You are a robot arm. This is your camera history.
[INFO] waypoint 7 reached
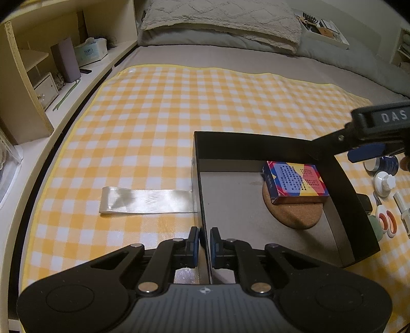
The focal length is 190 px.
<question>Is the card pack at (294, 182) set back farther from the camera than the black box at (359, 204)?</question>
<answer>Yep.</answer>
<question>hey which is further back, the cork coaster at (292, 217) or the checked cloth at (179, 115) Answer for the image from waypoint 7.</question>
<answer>The checked cloth.</answer>
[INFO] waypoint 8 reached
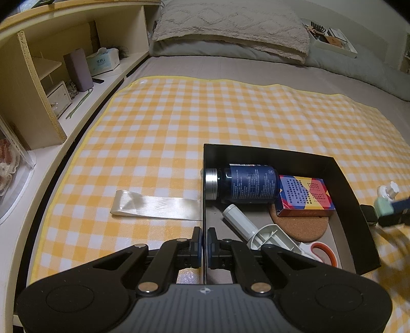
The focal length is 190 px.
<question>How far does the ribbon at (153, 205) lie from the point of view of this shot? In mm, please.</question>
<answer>241 mm.</answer>
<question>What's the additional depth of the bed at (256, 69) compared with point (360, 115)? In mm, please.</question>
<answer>191 mm.</answer>
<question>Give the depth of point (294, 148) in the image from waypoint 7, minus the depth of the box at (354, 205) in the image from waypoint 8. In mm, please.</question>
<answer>53 mm.</answer>
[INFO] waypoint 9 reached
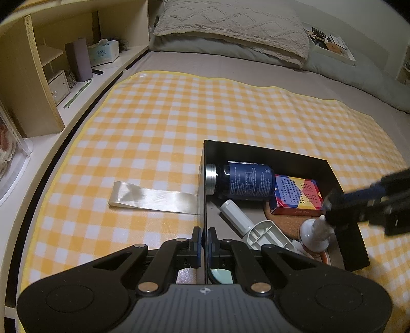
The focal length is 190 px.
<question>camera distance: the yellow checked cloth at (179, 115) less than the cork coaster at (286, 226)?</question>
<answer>Nope.</answer>
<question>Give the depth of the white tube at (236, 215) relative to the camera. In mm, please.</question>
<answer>227 mm.</answer>
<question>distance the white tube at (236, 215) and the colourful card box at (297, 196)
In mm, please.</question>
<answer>99 mm.</answer>
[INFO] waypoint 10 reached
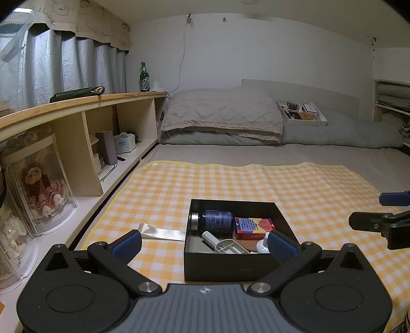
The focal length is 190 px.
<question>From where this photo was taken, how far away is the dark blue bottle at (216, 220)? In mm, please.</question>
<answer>397 mm.</answer>
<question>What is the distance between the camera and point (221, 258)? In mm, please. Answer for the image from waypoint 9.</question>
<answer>94 mm.</answer>
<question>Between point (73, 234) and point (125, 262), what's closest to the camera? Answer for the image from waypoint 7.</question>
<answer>Point (125, 262).</answer>
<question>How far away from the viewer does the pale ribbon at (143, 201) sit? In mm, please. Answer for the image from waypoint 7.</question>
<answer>224 mm.</answer>
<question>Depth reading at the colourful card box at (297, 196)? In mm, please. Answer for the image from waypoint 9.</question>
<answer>250 mm.</answer>
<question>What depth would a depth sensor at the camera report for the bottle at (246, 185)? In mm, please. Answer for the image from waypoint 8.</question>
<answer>219 mm.</answer>
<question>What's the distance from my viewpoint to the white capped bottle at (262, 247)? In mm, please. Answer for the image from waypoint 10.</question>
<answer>354 mm.</answer>
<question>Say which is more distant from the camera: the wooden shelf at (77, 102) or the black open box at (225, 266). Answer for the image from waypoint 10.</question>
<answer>The wooden shelf.</answer>
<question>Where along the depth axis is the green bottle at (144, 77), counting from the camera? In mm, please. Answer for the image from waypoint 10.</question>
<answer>1207 mm.</answer>
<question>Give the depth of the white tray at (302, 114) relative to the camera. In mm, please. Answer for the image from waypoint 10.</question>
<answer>1135 mm.</answer>
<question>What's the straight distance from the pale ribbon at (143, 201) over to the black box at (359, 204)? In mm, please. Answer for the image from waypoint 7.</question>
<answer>270 mm.</answer>
